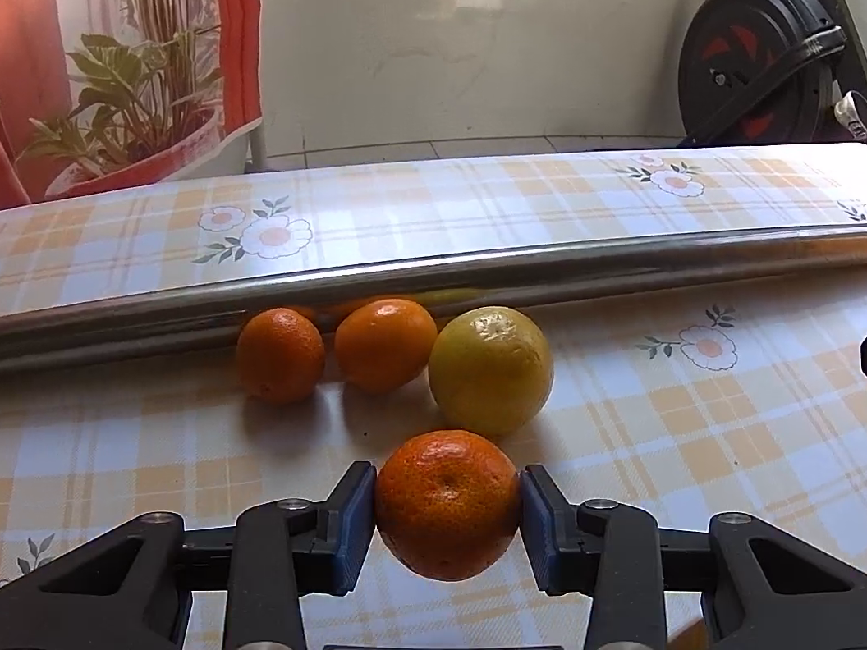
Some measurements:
**Question:** A sideways reach starts at the lemon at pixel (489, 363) and ends at the tangerine at pixel (280, 345). Which image direction is that, right or left?
**Answer:** Left

**Question:** Would a robot that believes the lemon is further left than the tangerine at pixel (280, 345) in this view be mistaken?
**Answer:** Yes

